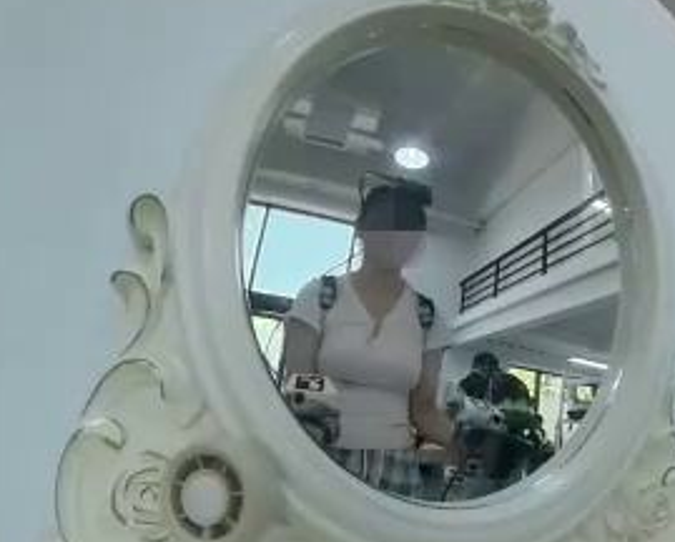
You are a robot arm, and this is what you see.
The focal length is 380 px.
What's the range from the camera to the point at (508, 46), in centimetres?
Estimated at 46.7 centimetres.
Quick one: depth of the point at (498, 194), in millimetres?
Depth: 430 millimetres.
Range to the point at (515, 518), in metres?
About 0.257 metres.
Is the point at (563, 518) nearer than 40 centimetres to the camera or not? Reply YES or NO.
YES.
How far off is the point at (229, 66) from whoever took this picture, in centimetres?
Roughly 38.2 centimetres from the viewpoint.
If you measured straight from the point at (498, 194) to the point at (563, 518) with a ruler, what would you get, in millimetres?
Close to 367 millimetres.
